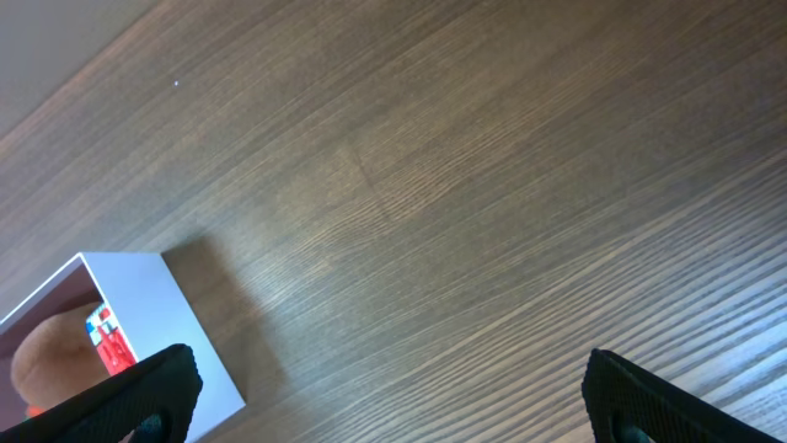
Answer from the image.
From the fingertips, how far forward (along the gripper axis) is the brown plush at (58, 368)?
approximately 198 millimetres
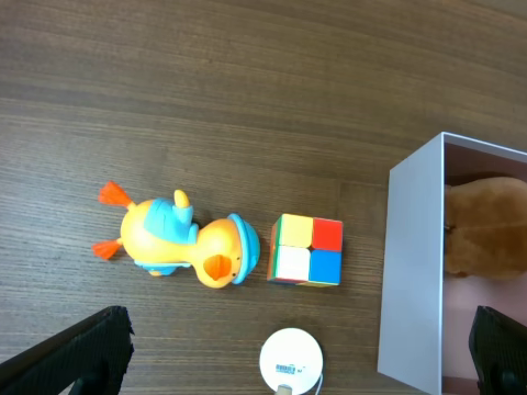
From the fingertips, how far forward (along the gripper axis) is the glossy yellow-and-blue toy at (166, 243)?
approximately 142 millimetres
